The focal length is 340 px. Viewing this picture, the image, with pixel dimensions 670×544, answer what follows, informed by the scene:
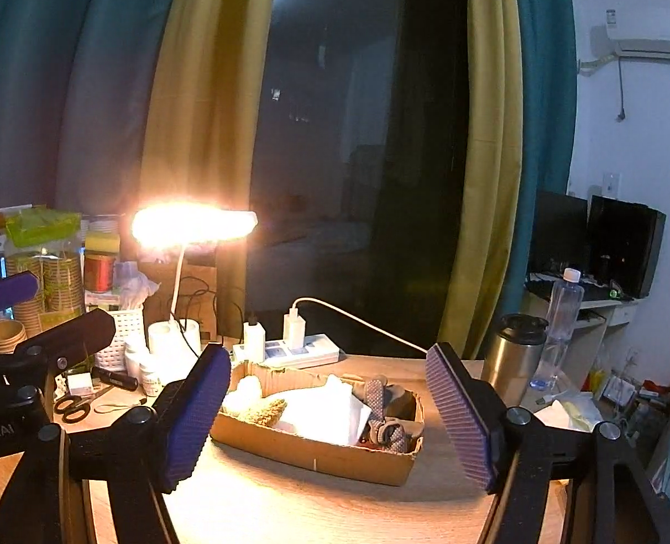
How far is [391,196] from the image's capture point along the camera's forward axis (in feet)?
3.38

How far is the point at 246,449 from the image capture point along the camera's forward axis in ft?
1.25

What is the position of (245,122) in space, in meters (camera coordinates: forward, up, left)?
(0.608, 0.293, 0.175)

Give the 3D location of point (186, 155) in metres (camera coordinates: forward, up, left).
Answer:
(0.612, 0.233, 0.299)

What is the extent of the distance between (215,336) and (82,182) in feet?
1.48

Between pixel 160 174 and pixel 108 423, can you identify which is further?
pixel 160 174

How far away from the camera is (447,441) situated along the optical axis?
43.1 centimetres

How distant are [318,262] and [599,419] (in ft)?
2.66

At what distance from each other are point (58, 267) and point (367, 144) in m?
0.86

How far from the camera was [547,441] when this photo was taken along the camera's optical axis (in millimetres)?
73

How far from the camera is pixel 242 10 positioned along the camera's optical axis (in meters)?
0.52

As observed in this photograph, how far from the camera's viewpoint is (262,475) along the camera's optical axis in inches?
13.96

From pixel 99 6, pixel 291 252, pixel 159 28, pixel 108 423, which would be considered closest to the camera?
pixel 108 423

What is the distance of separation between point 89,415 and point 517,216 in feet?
3.99

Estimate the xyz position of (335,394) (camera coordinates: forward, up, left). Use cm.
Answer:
(40.4, -15.1, -0.1)

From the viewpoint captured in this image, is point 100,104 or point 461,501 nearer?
point 461,501

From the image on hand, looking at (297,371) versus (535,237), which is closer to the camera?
(297,371)

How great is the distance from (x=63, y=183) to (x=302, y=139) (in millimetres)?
630

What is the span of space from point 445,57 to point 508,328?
3.248ft

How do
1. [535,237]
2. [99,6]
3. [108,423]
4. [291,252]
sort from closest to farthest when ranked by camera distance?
[108,423] < [99,6] < [291,252] < [535,237]

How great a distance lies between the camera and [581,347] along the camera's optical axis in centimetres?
127.5

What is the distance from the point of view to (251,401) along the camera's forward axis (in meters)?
0.43

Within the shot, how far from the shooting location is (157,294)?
1.829 feet
